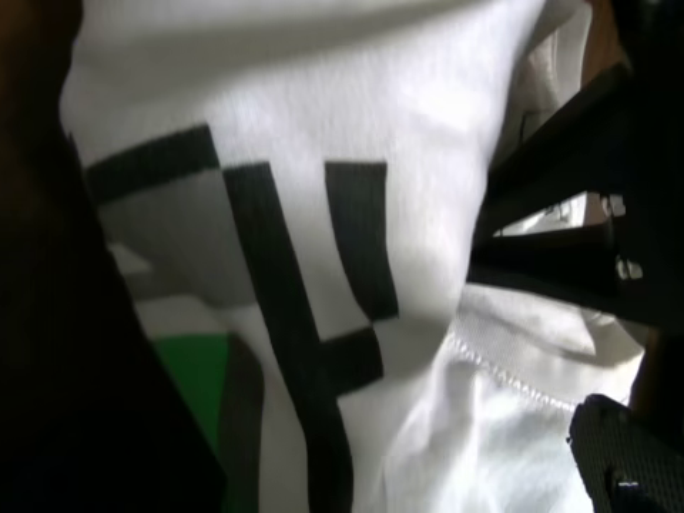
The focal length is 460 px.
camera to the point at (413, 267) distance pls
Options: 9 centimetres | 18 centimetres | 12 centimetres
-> 9 centimetres
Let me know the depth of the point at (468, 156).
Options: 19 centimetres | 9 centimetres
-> 9 centimetres
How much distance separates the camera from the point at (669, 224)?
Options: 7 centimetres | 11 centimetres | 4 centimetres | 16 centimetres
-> 11 centimetres
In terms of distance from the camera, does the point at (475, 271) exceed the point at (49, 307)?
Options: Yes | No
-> Yes
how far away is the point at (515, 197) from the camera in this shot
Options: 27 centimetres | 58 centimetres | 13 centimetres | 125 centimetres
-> 13 centimetres
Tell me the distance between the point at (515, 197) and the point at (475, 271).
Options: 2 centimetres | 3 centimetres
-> 3 centimetres
